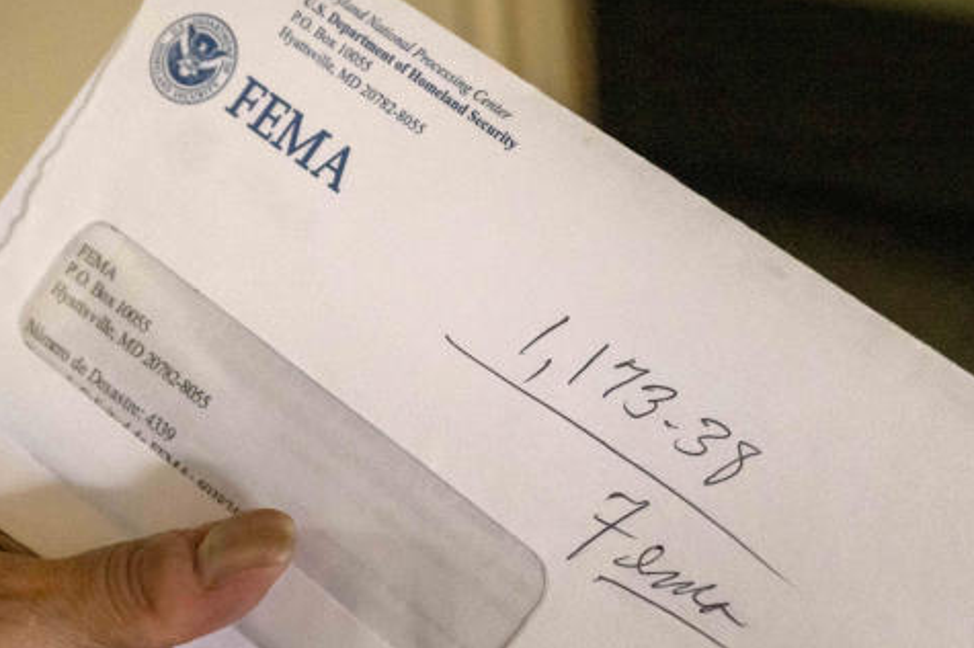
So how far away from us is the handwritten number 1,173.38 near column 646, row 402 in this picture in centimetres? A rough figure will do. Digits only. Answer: 24
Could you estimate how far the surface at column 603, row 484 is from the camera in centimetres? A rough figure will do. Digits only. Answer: 24
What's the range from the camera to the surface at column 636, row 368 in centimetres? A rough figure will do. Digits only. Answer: 24
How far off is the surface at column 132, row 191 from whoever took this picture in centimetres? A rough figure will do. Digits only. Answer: 25
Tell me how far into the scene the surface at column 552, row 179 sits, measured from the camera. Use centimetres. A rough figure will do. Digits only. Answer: 24
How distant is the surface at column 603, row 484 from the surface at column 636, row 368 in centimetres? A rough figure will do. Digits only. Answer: 2
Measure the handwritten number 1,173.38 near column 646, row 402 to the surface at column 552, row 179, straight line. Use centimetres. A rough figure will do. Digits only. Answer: 4
